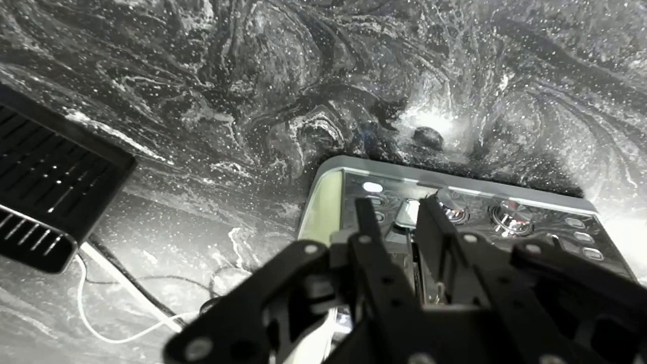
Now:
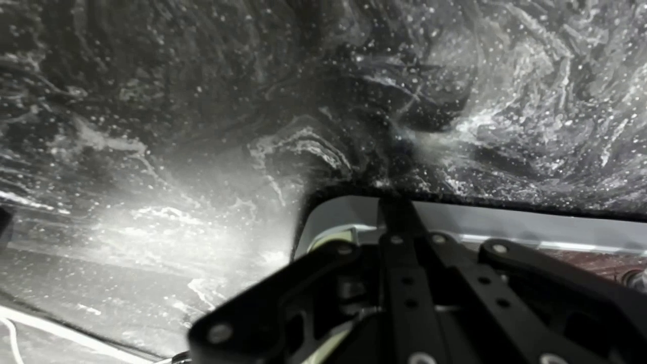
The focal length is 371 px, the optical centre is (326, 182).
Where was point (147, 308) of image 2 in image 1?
[192, 258]
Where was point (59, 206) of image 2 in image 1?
[169, 158]
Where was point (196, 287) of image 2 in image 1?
[233, 237]
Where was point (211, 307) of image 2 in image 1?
[238, 259]
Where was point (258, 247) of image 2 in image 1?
[282, 199]
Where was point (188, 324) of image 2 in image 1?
[217, 279]
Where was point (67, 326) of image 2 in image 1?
[125, 277]
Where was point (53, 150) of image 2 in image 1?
[183, 119]
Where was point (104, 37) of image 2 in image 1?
[233, 58]
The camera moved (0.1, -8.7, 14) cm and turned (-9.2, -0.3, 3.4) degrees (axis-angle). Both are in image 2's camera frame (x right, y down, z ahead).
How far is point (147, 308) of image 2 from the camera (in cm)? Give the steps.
Match in image 1: (192, 258)
Lens distortion: small
Without the rotation = (192, 258) rotated by (9.2, 0.3, -3.4) degrees = (200, 205)
Parallax in y = 205 - 308 = -103 px
Pixels from centre = 205 - 182 = 23 px
Depth = (focal length * move down - pixels from centre * move ahead) / parallax = (371 * (-8.7) - 23 * 14) / (-103) = (-3227.7 - 322) / (-103) = -3549.7 / (-103) = 34.5 cm
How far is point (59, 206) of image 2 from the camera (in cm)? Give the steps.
Match in image 1: (169, 158)
Lens distortion: small
Without the rotation = (169, 158) rotated by (9.2, 0.3, -3.4) degrees = (165, 107)
Parallax in x = 165 - 59 = 106 px
Pixels from centre = 165 - 326 = -161 px
Depth = (focal length * move right - pixels from centre * move ahead) / parallax = (371 * 0.1 - (-161) * 14) / 106 = (37.1 - (-2254)) / 106 = 2291.1 / 106 = 21.6 cm
